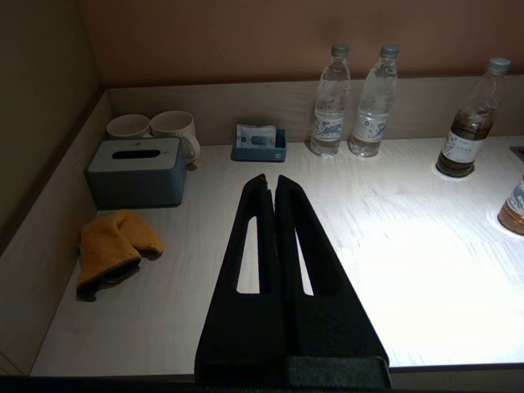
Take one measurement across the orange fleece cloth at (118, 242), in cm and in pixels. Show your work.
True size ≈ 12.5 cm
Opposite edges: (81, 268), (147, 223)
Size in the image = sqrt((147 - 81)^2 + (268 - 223)^2) = 80 px
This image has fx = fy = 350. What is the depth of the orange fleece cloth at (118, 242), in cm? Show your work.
Depth = focal length * true size / size in the image = 350 * 12.5 / 80 = 54.7 cm
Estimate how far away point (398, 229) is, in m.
0.625
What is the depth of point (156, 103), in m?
0.766
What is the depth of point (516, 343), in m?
0.465
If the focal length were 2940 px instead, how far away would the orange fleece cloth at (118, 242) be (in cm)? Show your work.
Depth = focal length * true size / size in the image = 2940 * 12.5 / 80 = 459.4 cm
